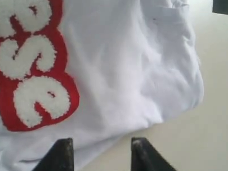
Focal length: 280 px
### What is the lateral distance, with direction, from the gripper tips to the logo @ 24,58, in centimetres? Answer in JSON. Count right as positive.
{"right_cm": -5.9}

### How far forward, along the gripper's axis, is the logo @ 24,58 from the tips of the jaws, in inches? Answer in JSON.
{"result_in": 4.2}

